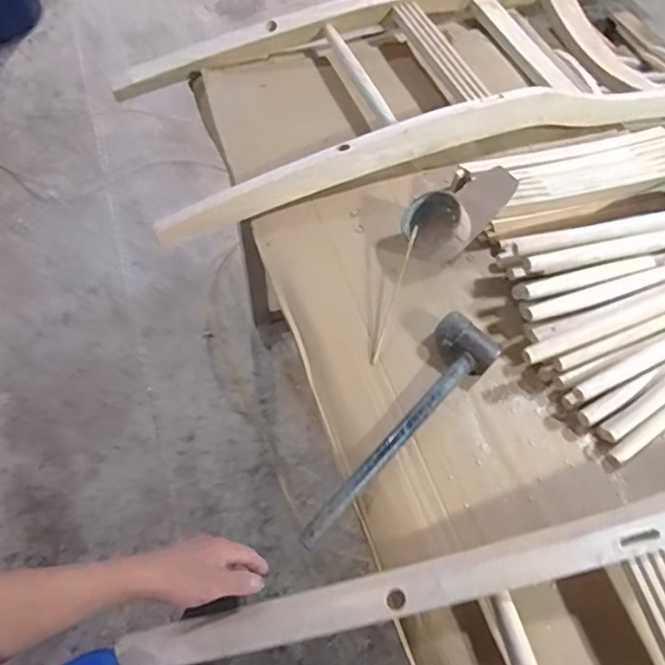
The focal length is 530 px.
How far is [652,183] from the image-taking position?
79.5 centimetres

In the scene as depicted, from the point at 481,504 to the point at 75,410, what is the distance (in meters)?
1.215

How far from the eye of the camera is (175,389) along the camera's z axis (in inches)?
59.02

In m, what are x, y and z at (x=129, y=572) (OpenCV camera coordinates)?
(-0.177, 0.210, 0.454)

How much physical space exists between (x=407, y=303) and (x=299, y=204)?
0.225m

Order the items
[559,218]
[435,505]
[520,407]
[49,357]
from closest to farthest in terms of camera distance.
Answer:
[435,505] < [520,407] < [559,218] < [49,357]

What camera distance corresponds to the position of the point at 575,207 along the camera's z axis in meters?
0.764

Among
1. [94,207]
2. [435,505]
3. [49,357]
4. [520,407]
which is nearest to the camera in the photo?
[435,505]

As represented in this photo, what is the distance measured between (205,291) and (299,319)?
39.47 inches

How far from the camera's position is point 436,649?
51.5cm

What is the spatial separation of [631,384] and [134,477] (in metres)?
1.181

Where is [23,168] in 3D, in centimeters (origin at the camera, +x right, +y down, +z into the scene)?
(-109.6, -57.9, 190.0)

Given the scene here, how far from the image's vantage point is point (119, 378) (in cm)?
149.8

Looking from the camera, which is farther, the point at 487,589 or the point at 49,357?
the point at 49,357

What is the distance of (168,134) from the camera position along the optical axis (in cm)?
193.5

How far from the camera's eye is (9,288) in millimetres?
1626

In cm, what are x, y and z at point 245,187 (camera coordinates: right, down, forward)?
(-12.3, -20.3, 75.4)

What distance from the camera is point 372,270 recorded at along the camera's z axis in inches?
29.24

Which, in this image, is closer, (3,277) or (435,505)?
(435,505)

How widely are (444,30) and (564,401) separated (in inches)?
30.01

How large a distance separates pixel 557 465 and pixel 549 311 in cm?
18.7

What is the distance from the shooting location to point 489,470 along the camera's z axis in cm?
59.9

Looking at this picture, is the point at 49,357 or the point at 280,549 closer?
the point at 280,549
